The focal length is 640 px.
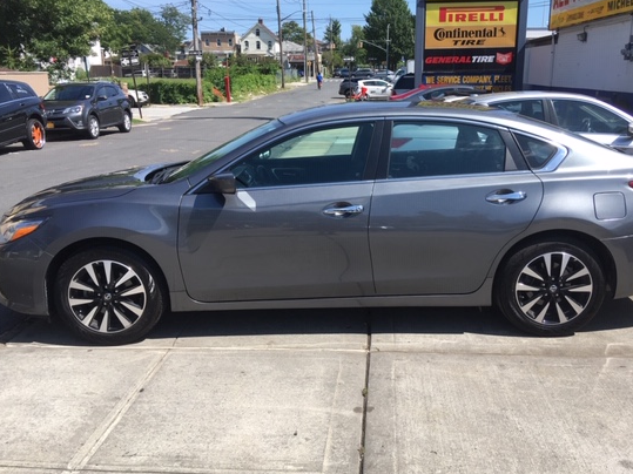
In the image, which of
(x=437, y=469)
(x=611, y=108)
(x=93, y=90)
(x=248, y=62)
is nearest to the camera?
(x=437, y=469)

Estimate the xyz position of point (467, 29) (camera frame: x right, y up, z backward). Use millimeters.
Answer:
(3546, 4851, -14902)

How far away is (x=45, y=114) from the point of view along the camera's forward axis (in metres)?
17.1

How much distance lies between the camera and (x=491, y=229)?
4.18 meters

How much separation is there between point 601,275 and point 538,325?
21.2 inches

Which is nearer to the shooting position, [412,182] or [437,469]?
[437,469]

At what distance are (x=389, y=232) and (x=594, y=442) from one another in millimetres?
1709

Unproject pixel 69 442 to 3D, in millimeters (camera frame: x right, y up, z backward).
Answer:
(-1253, -1047, -3317)

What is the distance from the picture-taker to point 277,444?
3.25 metres

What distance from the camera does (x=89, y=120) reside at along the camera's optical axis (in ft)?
61.3

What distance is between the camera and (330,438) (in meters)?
3.29

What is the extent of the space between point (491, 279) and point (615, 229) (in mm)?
877

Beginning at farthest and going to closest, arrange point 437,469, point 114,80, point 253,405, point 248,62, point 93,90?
point 248,62 > point 114,80 > point 93,90 > point 253,405 > point 437,469

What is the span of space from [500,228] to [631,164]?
1083mm

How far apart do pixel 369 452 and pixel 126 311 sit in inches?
79.3

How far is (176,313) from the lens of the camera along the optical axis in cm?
500

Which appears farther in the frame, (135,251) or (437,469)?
(135,251)

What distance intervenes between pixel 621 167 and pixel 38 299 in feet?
13.3

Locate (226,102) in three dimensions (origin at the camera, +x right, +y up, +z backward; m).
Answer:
(-5.91, 8.80, -42.10)

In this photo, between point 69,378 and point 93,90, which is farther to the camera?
point 93,90

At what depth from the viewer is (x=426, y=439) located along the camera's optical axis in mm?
3247

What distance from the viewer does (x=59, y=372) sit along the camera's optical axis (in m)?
4.08

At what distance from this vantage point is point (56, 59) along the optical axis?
28.8 meters
